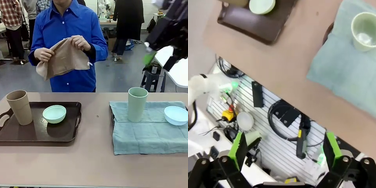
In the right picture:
**What distance separates the slatted panel seen at x=267, y=145 from the camera?
A) 1611 mm B) 3155 mm C) 6179 mm D) 822 mm**
D) 822 mm

**Along the viewing direction, how far away is the teal mat seen at x=352, y=70?
A) 429 mm B) 915 mm C) 1951 mm D) 4160 mm**
A) 429 mm

**Estimate depth: the spot at pixel x=374, y=90.
A) 830 mm B) 403 mm**
B) 403 mm

**Report the depth value at the spot at pixel x=233, y=25.
A) 1102 mm B) 339 mm C) 612 mm D) 1985 mm**
C) 612 mm

**Which of these is closer to the viewer: the spot at pixel x=290, y=164 or the spot at pixel x=201, y=71?
A) the spot at pixel x=290, y=164 B) the spot at pixel x=201, y=71**
A) the spot at pixel x=290, y=164

**does the spot at pixel x=236, y=40 exceed 310 mm in distance from the camera
A) Yes B) No**
A) Yes

**is the spot at pixel x=286, y=45 nearer to camera compared to the spot at pixel x=252, y=141
A) Yes B) No**
A) Yes

**Compute the norm of the vector from the spot at pixel x=236, y=40 to the slatted panel seen at x=267, y=145.
A) 618 mm B) 286 mm**
A) 618 mm

